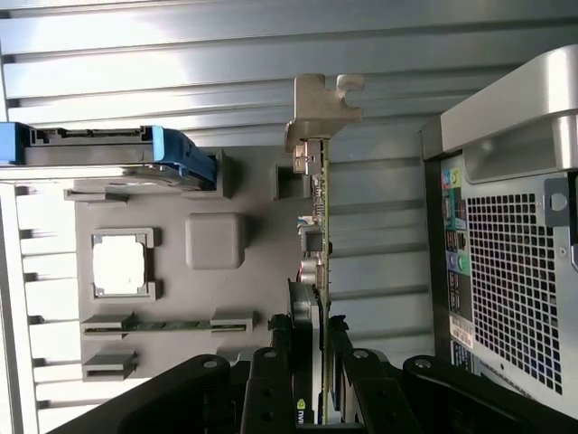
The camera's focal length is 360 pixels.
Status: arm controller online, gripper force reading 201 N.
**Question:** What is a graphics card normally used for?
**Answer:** Producing images for a computer display

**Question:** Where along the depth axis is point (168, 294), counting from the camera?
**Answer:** 32.0cm

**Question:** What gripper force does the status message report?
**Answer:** 201 N

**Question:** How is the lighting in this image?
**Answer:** Bright, with glare on shiny surfaces

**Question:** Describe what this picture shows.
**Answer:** A black gripper holds a graphics card edge-on above a ridged metal surface, with computer parts in a grey holder on the left and a computer case on the right.

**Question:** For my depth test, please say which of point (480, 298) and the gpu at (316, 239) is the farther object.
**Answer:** point (480, 298)

